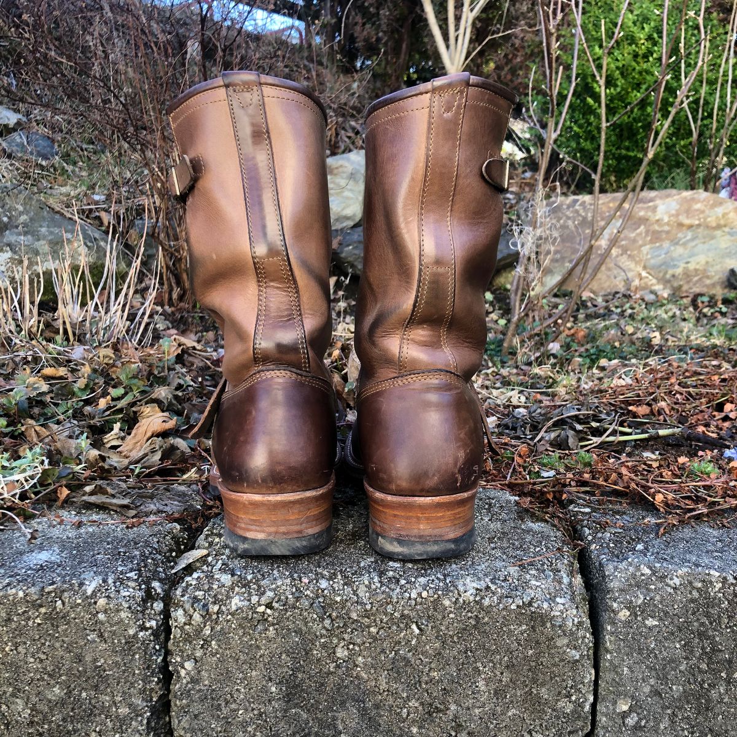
A gripper closing on the boot shaft seen at 258,217 needs an opening of about 9.0 centimeters.
The longest side of the brown leather boot seen at 427,309 is approximately 30.8 centimeters.
The depth of the brown leather boot seen at 427,309 is 60.2 centimeters.
The longest visible dimension of the brass buckle seen at 175,177 is 2.8 centimeters.
The distance between the camera and the boot shaft seen at 258,217 comes out to 58.5 centimeters.
Measured in 3D, the distance from the brass buckle seen at 175,177 to the brown leather boot seen at 427,309 is 18.9 centimeters.
